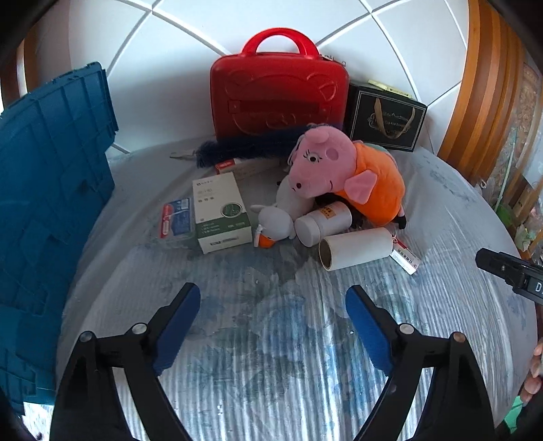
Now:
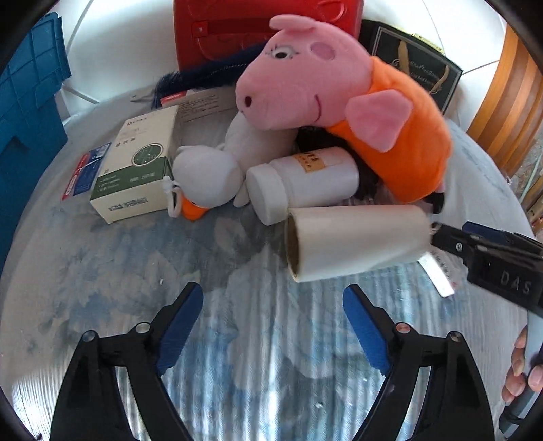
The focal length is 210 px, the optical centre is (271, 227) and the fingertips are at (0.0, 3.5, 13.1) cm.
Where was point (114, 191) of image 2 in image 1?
[217, 233]
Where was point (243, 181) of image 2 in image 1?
[293, 225]
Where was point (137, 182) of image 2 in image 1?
[233, 228]
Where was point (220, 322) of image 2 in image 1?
[296, 295]
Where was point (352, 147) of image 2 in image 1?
[347, 201]
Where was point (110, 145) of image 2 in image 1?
[190, 200]
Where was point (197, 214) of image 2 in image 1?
[270, 244]
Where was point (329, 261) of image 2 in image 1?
[343, 259]
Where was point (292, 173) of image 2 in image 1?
[320, 219]
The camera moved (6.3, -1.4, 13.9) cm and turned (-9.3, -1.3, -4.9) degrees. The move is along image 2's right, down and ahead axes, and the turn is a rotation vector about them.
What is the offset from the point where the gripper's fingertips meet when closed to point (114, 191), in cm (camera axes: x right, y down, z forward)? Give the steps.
Same point in image 1: (217, 233)
Lens distortion: too large to triangulate
Depth ≈ 13.3 cm
Right of the camera ≈ -12.7 cm
Down from the camera ≈ -2.9 cm
Offset = (right, down, depth) - fingertips = (-12.7, -2.9, 13.3) - (0.0, 3.5, 13.1) = (-12.7, -6.4, 0.2) cm
If I closed now, would that point be between the fingertips? no
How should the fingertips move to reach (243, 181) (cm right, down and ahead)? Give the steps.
Same point in image 1: (293, 225)
Lens distortion: small
Without the rotation = (293, 225) rotated by (9.3, 1.3, 4.9) degrees = (300, 193)
Parallax in x = 300 - 243 = 57 px
Pixels from centre = 300 - 271 = 29 px
Depth = (focal length × move right - pixels from centre × move ahead) / parallax = (210 × 6.3 - 29 × 13.9) / 57 = (1323 - 403.1) / 57 = 919.9 / 57 = 16.1 cm
Right of the camera = (x - centre x) × depth / focal length = (243 - 271) × 16.1 / 210 = -2.1 cm
Down from the camera = (y - centre y) × depth / focal length = (181 - 227) × 16.1 / 210 = -3.5 cm
Offset = (right, down, depth) - fingertips = (-2.1, -3.5, 16.1) - (0.0, 3.5, 13.1) = (-2.1, -7.0, 3.0) cm
If I closed now, would that point be between the fingertips? no
